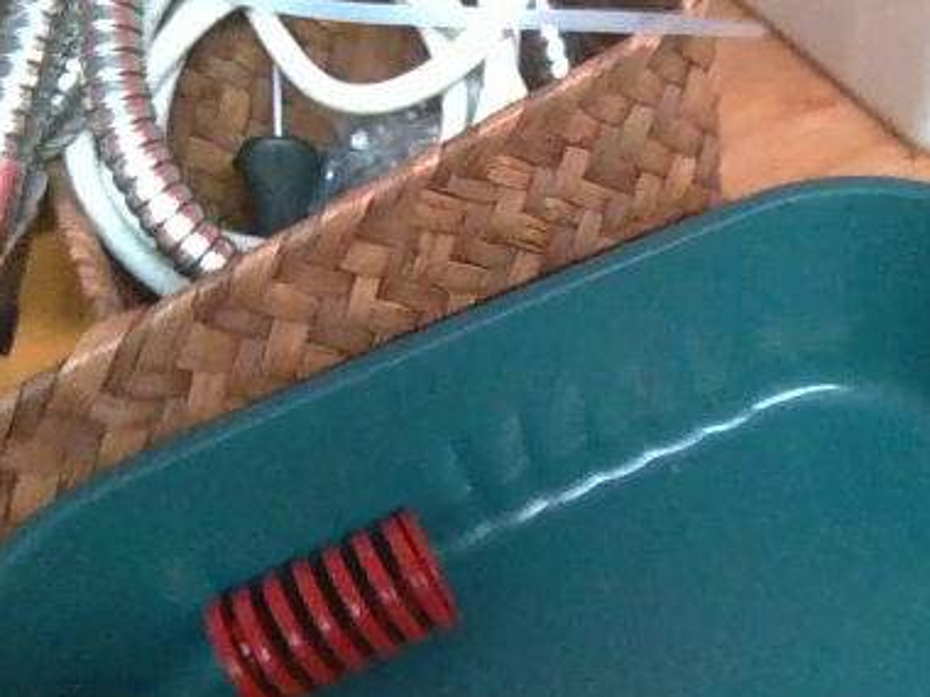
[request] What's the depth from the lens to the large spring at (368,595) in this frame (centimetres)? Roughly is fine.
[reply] 22 cm.
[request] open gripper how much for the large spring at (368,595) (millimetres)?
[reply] 28 mm.
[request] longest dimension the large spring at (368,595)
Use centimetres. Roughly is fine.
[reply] 5 cm.
